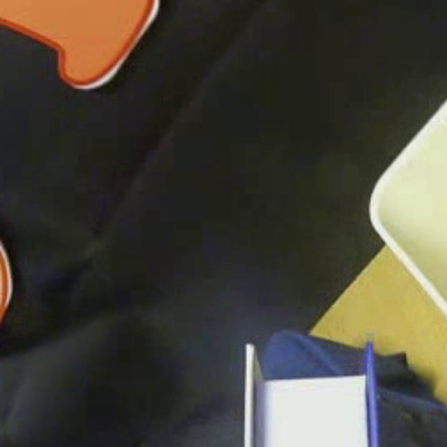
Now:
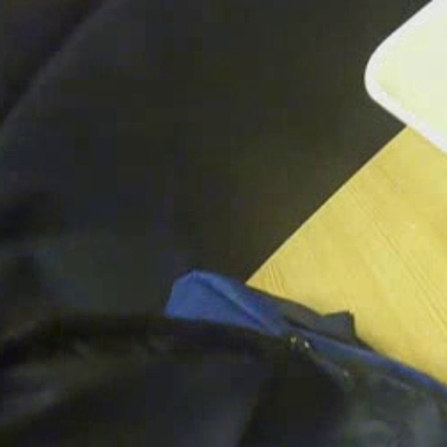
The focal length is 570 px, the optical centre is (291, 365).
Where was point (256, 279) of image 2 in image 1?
[321, 326]
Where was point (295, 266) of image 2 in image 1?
[351, 314]
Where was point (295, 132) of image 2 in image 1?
[344, 208]
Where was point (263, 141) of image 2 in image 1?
[316, 217]
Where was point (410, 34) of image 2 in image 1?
[399, 171]
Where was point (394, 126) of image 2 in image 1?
hidden
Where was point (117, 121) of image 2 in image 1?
[198, 215]
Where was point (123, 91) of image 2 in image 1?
[199, 192]
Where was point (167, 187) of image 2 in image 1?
[243, 260]
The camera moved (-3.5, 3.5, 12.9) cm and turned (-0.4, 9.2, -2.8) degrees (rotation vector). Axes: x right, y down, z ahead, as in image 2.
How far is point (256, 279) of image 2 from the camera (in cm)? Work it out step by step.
Match in image 1: (321, 326)
Lens distortion: too large to triangulate
Depth by eye ≈ 56.3 cm
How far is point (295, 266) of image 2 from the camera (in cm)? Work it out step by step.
Match in image 1: (351, 314)
Lens distortion: too large to triangulate
Depth by eye ≈ 52.9 cm
